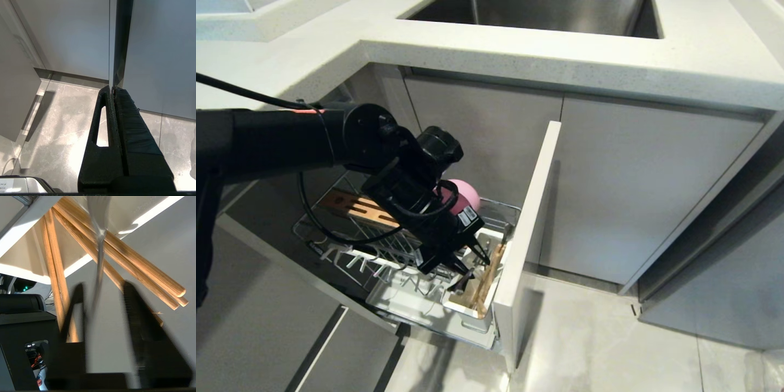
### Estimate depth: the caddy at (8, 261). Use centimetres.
13.4 cm.

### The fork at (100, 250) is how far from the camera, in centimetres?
14.3 cm.

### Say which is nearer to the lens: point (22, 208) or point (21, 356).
Point (22, 208).

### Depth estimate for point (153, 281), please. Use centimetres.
13.3 cm.

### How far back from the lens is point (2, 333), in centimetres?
39.2 cm.

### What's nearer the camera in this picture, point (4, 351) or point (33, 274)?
Point (33, 274).

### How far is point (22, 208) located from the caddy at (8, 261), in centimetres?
5.0 cm.

